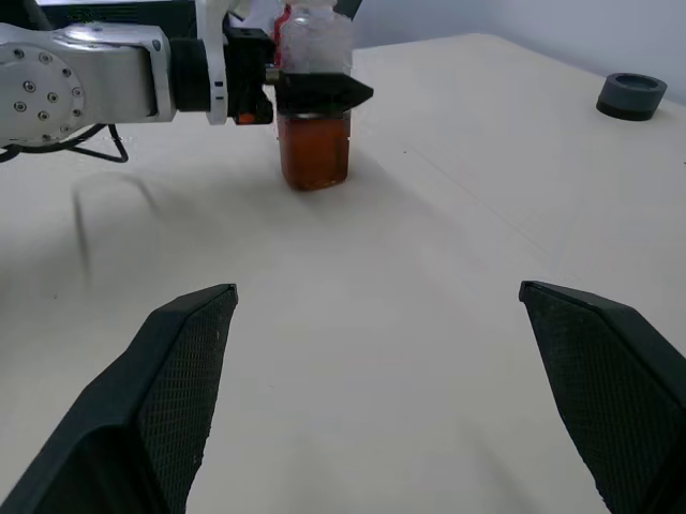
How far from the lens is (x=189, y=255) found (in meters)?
0.31

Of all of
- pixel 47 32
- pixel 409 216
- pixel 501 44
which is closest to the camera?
pixel 47 32

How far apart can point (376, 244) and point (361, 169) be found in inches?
4.62

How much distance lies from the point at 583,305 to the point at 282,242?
0.846ft

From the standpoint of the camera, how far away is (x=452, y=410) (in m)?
0.21

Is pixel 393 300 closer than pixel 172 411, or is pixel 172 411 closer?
pixel 172 411

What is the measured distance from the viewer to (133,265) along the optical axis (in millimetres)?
299

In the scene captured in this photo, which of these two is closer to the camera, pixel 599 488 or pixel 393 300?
pixel 599 488

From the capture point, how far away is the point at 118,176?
0.39 metres

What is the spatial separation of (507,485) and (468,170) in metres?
0.30

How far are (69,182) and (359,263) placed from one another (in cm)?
28.3

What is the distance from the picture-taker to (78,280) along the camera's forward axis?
286 mm

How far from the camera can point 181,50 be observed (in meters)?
0.29

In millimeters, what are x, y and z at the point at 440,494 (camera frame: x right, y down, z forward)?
(44, 103, 181)

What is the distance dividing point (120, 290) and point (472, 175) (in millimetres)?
318

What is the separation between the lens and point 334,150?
0.37 meters

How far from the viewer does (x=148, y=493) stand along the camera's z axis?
6.1 centimetres

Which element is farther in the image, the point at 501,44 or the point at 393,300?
the point at 501,44

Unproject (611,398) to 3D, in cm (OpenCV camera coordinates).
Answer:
(4.6, 2.4, 7.0)

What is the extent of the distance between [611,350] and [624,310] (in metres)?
0.01

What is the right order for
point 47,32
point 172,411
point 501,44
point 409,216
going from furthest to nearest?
point 501,44, point 409,216, point 47,32, point 172,411

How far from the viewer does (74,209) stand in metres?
0.35

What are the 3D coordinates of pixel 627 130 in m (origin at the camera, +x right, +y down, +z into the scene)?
(0.341, -0.150, 0.490)
